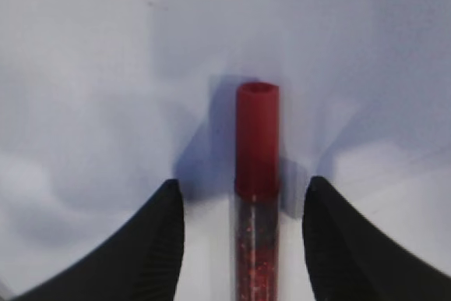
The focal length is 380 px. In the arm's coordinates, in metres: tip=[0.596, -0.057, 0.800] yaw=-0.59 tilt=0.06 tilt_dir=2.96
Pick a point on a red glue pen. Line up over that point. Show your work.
Red glue pen: pixel (256, 171)
Spot straight below the gripper: (240, 188)
Offset right in the image ≈ 0.004 m
Offset up in the image ≈ 0.011 m
Image right, in the arm's axes = (cos(yaw), sin(yaw)) = (cos(-0.59), sin(-0.59)) = (0.831, -0.556)
Image up, in the arm's axes = (-sin(yaw), cos(yaw)) = (0.556, 0.831)
Move = offset right * image right + offset up * image up = 0.004 * (0.831, -0.556) + 0.011 * (0.556, 0.831) = (0.009, 0.007) m
New position = tip + move = (0.596, -0.057) + (0.009, 0.007) = (0.605, -0.050) m
Distance to move = sqrt(0.009^2 + 0.007^2) = 0.011 m
Lined up already (within 0.02 m)? 0.011 < 0.02, so yes
